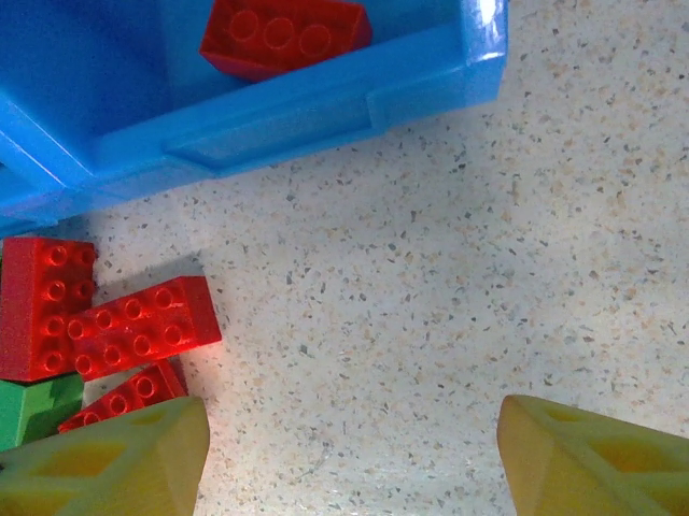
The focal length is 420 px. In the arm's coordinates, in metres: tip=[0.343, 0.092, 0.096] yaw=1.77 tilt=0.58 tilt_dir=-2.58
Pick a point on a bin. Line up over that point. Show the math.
Bin: at (324, 102)
Going straight down, the gripper lands at: (399, 361)
Error right in the picture ≈ -0.014 m
Error up in the picture ≈ 0.087 m
Picture right, in the arm's axes = (cos(yaw), sin(yaw)) = (cos(1.77), sin(1.77)) = (-0.198, 0.980)
Picture up, in the arm's axes = (-sin(yaw), cos(yaw)) = (-0.980, -0.198)
Move = error right · picture right + error up · picture up = -0.014 · (-0.198, 0.980) + 0.087 · (-0.980, -0.198) = (-0.082, -0.031) m
New position = tip + move = (0.343, 0.092) + (-0.082, -0.031) = (0.261, 0.061) m
Distance to move = √((-0.082)² + (-0.031)²) = 0.088 m
Lined up to begin with (within 0.02 m)? 0.088 ≥ 0.02, so no
